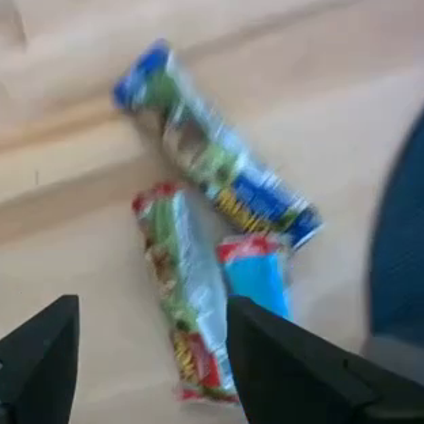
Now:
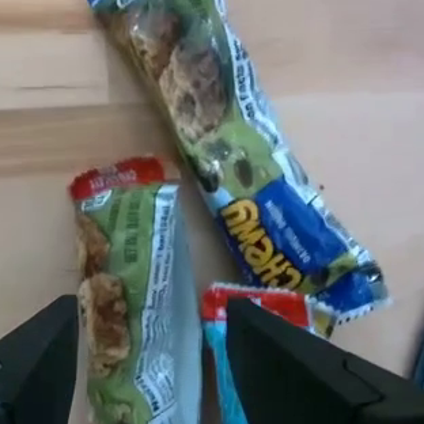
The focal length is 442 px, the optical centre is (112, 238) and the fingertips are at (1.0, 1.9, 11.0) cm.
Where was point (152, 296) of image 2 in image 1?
[184, 251]
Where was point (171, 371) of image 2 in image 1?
[208, 294]
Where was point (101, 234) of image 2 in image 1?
[148, 227]
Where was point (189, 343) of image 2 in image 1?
[214, 276]
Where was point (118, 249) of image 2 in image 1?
[160, 232]
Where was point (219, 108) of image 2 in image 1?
[200, 143]
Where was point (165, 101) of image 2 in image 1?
[169, 146]
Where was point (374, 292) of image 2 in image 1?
[313, 224]
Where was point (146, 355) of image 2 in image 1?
[187, 287]
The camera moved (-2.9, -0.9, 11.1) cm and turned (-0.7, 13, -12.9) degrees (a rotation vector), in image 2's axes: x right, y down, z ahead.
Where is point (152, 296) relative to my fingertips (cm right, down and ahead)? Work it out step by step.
In image 1: (184, 251)
Lens distortion: small
Without the rotation = (184, 251) rotated by (0.7, -13, 12.9) degrees = (80, 250)
Parallax in x = 80 - 152 = -72 px
Pixels from centre = 80 - 112 = -32 px
Depth = (focal length × move right - pixels from centre × move ahead) / parallax = (442 × (-2.9) - (-32) × 11.1) / (-72) = (-1281.8 - (-355.2)) / (-72) = -926.6 / (-72) = 12.9 cm
Right of the camera = (x - centre x) × depth / focal length = (152 - 112) × 12.9 / 442 = 1.2 cm
Down from the camera = (y - centre y) × depth / focal length = (296 - 238) × 12.9 / 442 = 1.7 cm
Offset = (right, down, depth) - fingertips = (1.2, 1.7, 12.9) - (1.0, 1.9, 11.0) = (0.2, -0.2, 1.9) cm
Between the fingers? no
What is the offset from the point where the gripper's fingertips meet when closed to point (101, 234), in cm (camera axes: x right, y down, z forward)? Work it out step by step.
In image 1: (148, 227)
Lens distortion: small
Without the rotation = (148, 227) rotated by (0.7, -13, 12.9) degrees = (50, 219)
Parallax in x = 50 - 101 = -51 px
Pixels from centre = 50 - 112 = -62 px
Depth = (focal length × move right - pixels from centre × move ahead) / parallax = (442 × (-2.9) - (-62) × 11.1) / (-51) = (-1281.8 - (-688.2)) / (-51) = -593.6 / (-51) = 11.6 cm
Right of the camera = (x - centre x) × depth / focal length = (101 - 112) × 11.6 / 442 = -0.3 cm
Down from the camera = (y - centre y) × depth / focal length = (234 - 238) × 11.6 / 442 = -0.1 cm
Offset = (right, down, depth) - fingertips = (-0.3, -0.1, 11.6) - (1.0, 1.9, 11.0) = (-1.3, -2.0, 0.6) cm
Between the fingers? maybe
